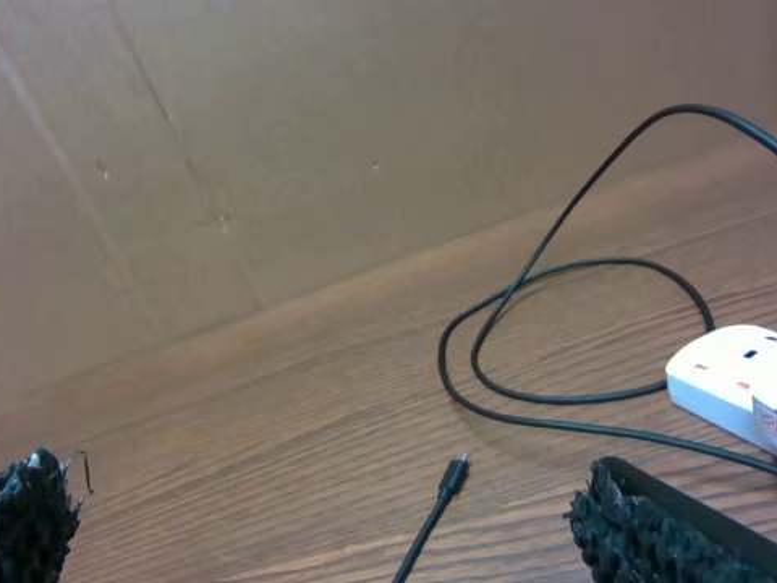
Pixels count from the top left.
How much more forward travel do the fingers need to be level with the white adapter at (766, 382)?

0.137 m.

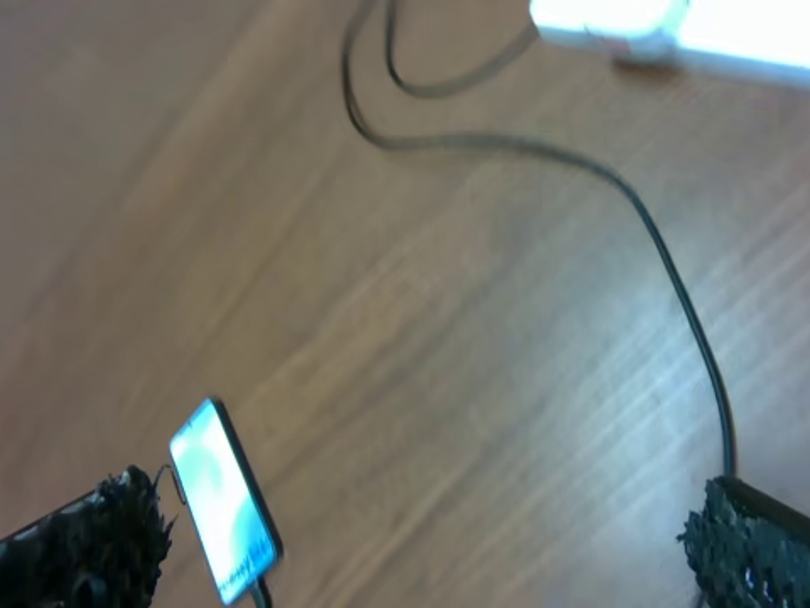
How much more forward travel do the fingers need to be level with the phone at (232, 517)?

0.265 m.

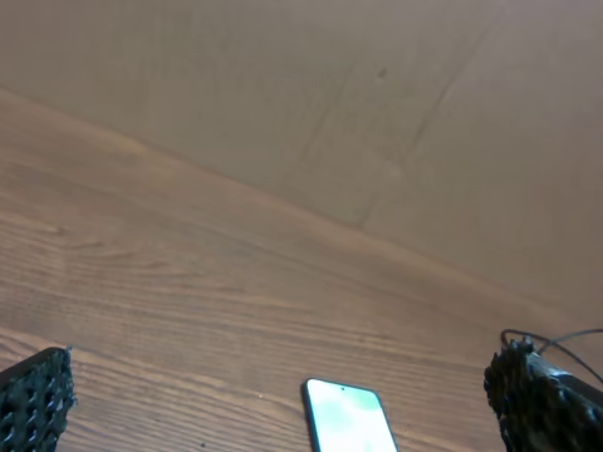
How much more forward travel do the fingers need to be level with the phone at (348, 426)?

0.151 m.

